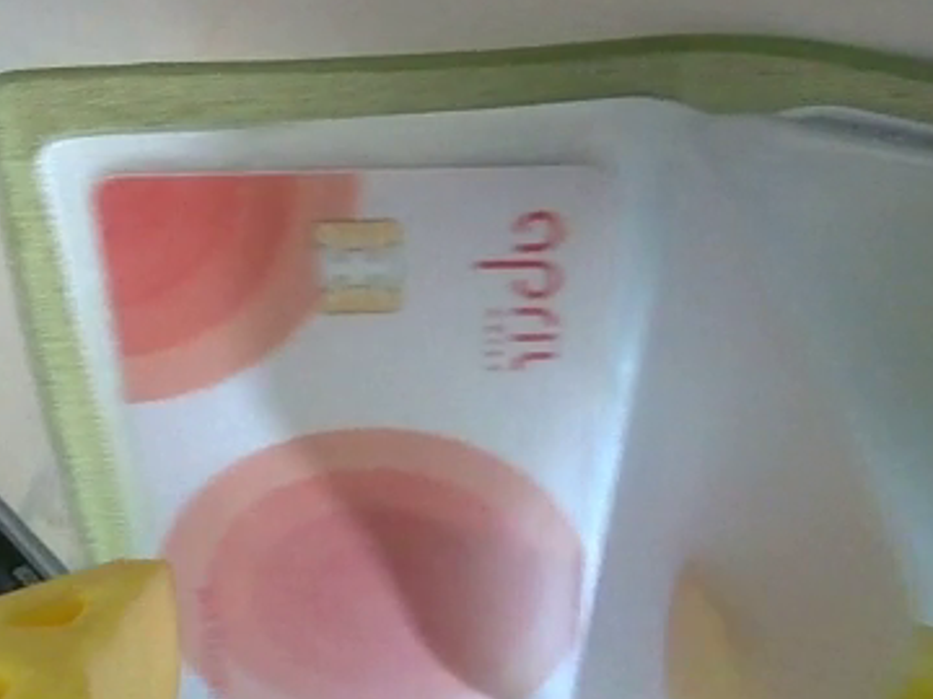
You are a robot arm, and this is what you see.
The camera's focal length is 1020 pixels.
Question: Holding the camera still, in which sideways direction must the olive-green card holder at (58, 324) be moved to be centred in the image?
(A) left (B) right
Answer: (B)

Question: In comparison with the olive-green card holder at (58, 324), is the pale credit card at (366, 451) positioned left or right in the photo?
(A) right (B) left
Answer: (A)

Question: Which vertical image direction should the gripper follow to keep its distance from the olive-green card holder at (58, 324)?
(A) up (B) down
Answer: (B)

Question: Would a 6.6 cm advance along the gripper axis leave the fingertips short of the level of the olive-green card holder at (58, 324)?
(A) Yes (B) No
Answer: (B)

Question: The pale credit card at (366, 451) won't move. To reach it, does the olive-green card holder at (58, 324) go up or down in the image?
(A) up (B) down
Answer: (B)

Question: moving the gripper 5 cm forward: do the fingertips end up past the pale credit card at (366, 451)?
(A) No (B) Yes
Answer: (B)

